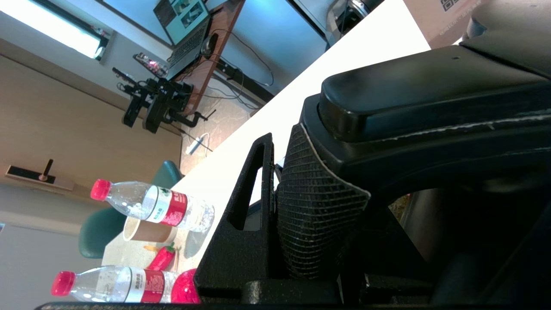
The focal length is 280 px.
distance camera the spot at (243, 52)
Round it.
175 cm or so.
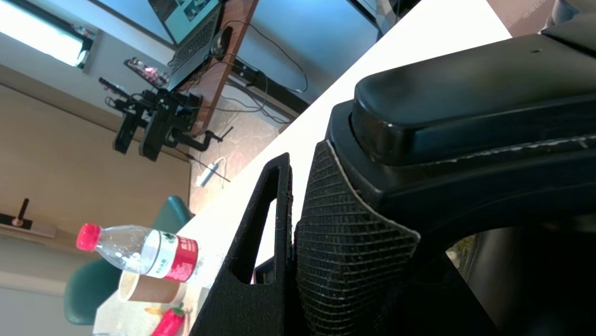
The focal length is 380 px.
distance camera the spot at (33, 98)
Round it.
250 cm or so.
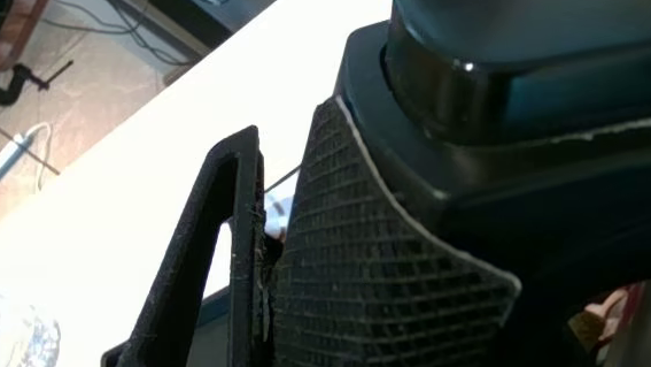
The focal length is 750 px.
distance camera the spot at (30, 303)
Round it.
58 cm or so.
